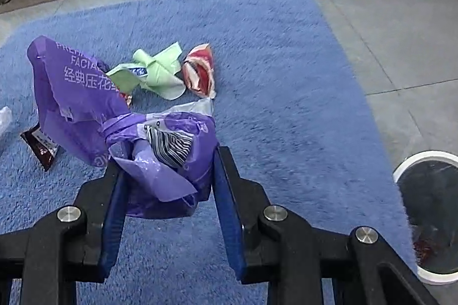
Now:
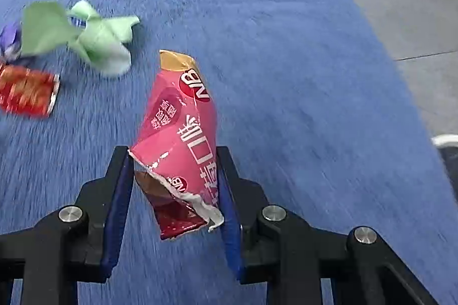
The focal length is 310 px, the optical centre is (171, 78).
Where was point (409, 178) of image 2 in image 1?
[359, 164]
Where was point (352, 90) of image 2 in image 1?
[325, 108]
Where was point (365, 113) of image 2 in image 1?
[332, 123]
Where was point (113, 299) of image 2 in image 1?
[169, 229]
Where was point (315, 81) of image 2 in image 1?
[300, 103]
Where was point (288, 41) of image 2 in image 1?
[285, 76]
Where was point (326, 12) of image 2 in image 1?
[315, 54]
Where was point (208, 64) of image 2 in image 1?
[231, 90]
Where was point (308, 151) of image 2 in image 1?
[291, 145]
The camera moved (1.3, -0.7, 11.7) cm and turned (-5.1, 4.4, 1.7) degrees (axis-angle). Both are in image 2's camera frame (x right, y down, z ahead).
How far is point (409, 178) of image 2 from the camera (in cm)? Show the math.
In image 1: (359, 164)
Lens distortion: too large to triangulate
Depth ~ 13.2 cm
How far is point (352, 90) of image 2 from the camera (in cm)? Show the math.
In image 1: (325, 108)
Lens distortion: too large to triangulate
Depth ~ 18.5 cm
